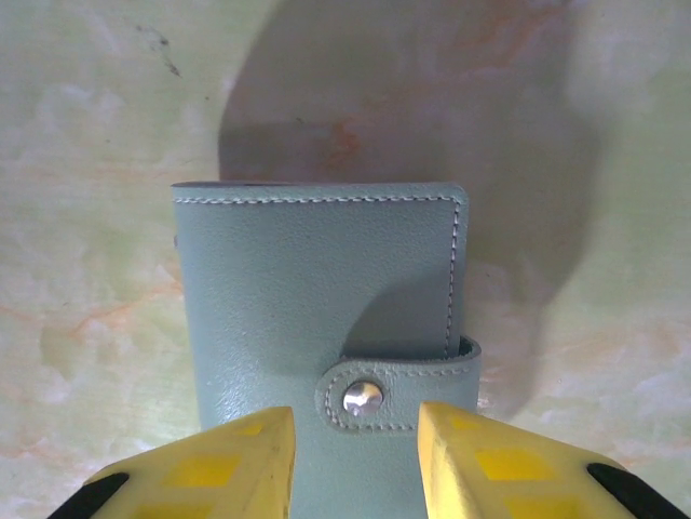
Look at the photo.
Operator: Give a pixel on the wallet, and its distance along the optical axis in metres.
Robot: (313, 292), 0.102 metres
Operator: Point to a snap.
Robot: (362, 397)
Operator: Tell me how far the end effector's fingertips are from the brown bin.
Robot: I can't spot any brown bin.
